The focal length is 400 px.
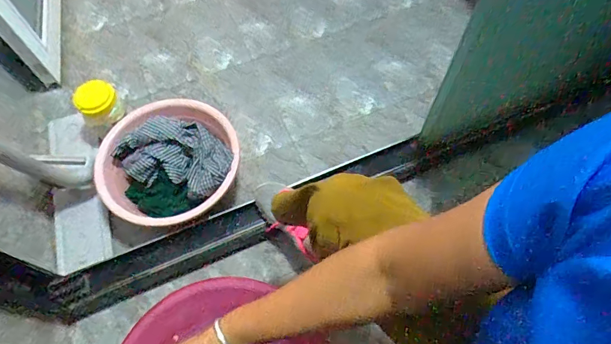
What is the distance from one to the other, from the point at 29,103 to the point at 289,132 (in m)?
0.727

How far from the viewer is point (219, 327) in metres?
0.443

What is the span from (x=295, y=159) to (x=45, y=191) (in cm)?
57.0

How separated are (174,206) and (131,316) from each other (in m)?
0.251

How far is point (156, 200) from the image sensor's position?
90.0cm

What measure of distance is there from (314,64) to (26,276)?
2.610 feet

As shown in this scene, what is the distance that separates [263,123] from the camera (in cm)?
106.6

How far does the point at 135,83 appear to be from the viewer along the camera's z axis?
1123 mm

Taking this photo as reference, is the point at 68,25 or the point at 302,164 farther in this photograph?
the point at 68,25

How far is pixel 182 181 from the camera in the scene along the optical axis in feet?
2.869

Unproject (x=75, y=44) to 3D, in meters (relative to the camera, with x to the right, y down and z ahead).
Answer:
(-0.690, -0.381, 1.202)

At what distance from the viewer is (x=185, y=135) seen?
0.883m

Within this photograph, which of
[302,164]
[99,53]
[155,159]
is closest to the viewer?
[155,159]

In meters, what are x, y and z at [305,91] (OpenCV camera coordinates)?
(-0.001, -0.220, 1.104)

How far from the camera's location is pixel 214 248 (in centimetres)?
89.7

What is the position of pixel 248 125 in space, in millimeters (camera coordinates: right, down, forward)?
(-149, -122, 1055)

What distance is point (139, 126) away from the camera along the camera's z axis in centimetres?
86.4

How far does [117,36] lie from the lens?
3.773 feet

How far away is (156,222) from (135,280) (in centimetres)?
14.0

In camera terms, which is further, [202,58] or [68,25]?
[68,25]

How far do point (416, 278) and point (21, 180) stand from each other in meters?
0.840

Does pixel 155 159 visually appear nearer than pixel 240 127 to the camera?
Yes

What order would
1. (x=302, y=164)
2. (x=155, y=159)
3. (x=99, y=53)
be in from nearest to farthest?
(x=155, y=159) < (x=302, y=164) < (x=99, y=53)
